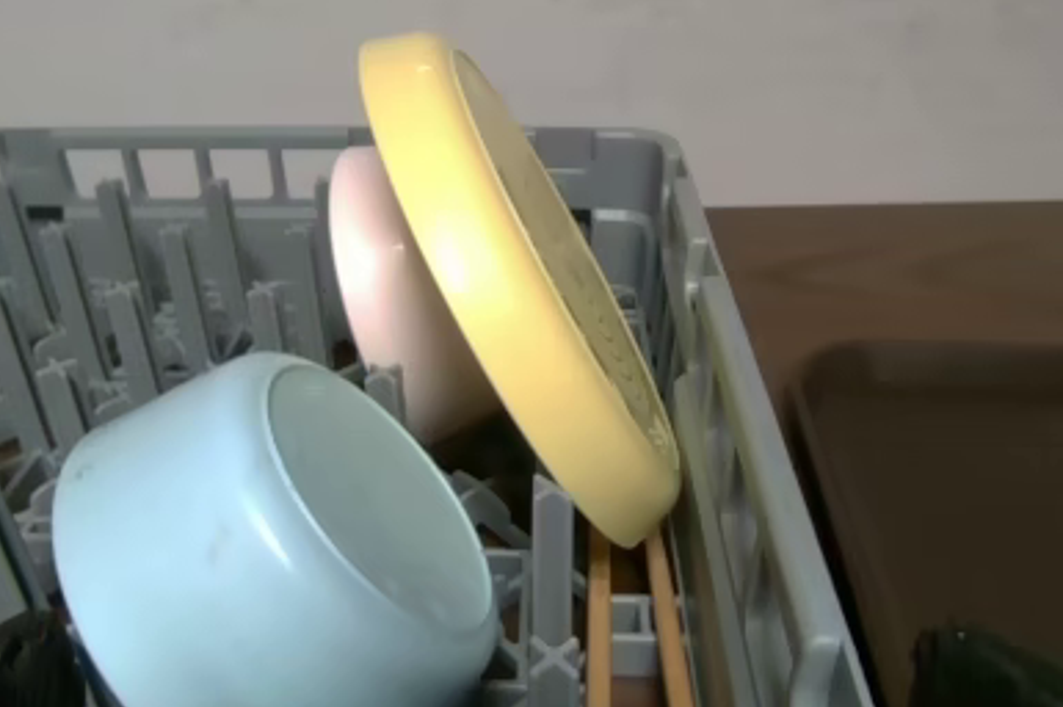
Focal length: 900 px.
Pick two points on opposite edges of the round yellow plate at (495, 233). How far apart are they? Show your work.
True size ≈ 16.4 cm
Opposite edges: (392, 39), (652, 529)
Size in the image = √((652 − 392)² + (529 − 39)²) = 555 px
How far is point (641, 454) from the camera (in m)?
0.249
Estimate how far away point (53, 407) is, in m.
0.289
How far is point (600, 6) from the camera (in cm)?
55.0
